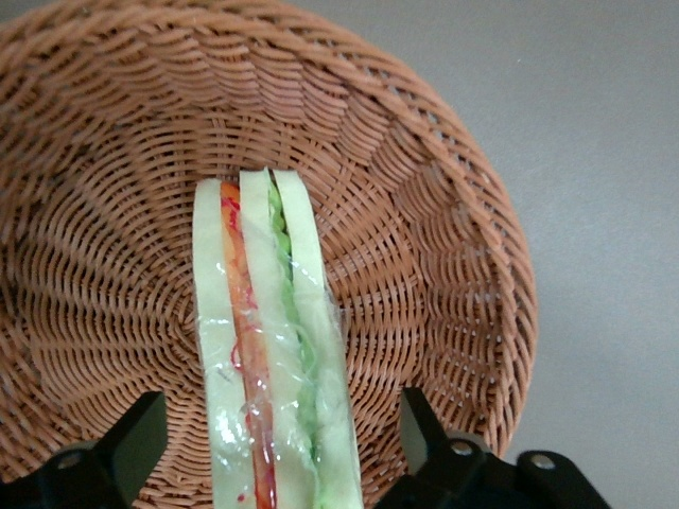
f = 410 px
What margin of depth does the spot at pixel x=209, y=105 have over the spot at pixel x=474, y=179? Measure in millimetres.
26
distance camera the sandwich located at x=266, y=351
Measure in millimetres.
138
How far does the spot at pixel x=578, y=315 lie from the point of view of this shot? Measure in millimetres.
237
